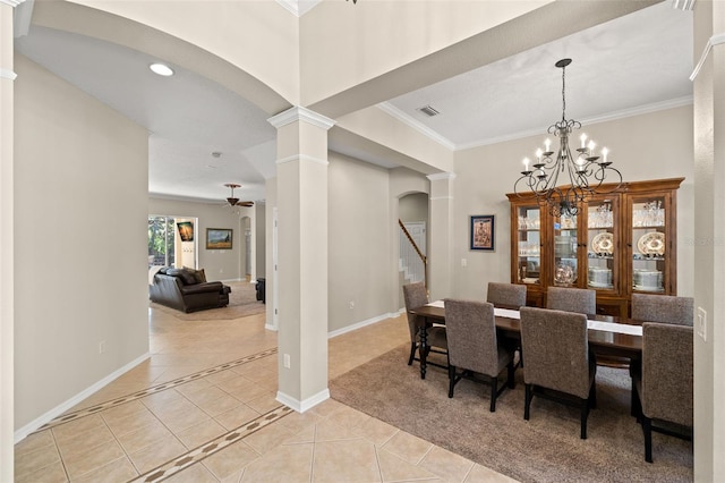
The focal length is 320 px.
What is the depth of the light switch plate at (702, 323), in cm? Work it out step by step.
Edge pixels: (703, 308), (703, 340)
Physical span ≈ 13.1 cm
Apparent span = 340 - 308 = 32 px
Distance from the camera = focal length × physical span / apparent span = 320 × 13.1 / 32 = 131.0 cm
